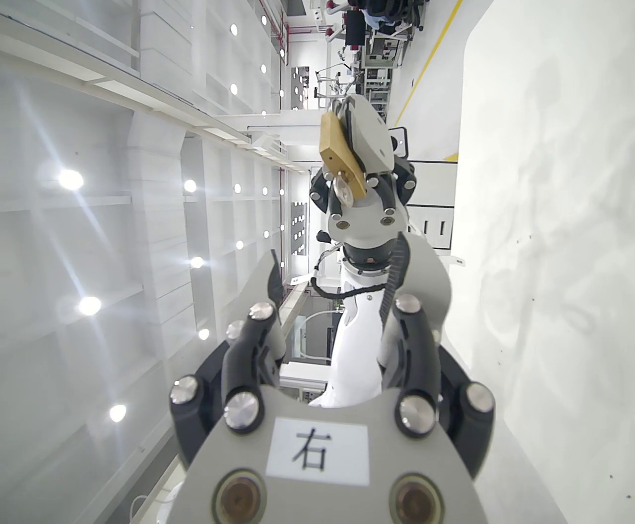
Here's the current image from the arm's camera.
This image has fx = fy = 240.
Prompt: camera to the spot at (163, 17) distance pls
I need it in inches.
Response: The camera is 126.1 in from the spot at (163, 17).

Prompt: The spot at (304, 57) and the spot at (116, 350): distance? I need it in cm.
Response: About 754.7 cm apart.

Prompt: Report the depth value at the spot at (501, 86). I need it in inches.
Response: I'd estimate 12.2 in.

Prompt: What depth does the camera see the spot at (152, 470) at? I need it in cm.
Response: 328.0 cm or so.

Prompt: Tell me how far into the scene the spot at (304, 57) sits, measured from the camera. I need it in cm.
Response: 602.1 cm from the camera.

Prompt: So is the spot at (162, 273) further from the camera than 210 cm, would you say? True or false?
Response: True.

